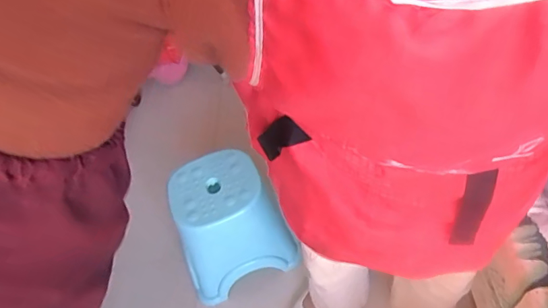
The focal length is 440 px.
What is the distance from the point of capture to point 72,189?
27.8cm

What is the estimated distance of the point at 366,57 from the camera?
0.576 ft

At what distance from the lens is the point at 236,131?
159.9 cm

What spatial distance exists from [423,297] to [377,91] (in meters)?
0.78

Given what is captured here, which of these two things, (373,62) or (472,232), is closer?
(373,62)

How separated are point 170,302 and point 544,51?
118.6 centimetres

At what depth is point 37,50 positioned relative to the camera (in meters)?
0.21

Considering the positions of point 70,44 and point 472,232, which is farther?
point 472,232

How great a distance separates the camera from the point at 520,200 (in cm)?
49.0

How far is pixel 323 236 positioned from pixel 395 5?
50.4cm

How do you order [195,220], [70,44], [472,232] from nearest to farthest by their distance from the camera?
[70,44]
[472,232]
[195,220]

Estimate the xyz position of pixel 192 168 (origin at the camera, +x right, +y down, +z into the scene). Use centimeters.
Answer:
(-20.0, 3.5, 122.6)

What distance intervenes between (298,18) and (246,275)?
1.11 meters

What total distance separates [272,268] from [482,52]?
1135mm

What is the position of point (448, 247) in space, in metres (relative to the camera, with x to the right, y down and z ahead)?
(0.221, 0.118, 0.534)

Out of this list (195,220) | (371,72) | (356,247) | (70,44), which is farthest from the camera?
(195,220)

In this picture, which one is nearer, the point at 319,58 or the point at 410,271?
the point at 319,58

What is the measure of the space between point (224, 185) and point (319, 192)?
0.64m

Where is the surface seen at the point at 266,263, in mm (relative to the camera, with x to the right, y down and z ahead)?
(-9, 294, 1242)

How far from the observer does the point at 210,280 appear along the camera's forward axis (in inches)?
48.03

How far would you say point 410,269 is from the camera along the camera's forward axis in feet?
1.95

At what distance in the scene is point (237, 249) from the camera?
1231mm

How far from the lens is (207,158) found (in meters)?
1.24
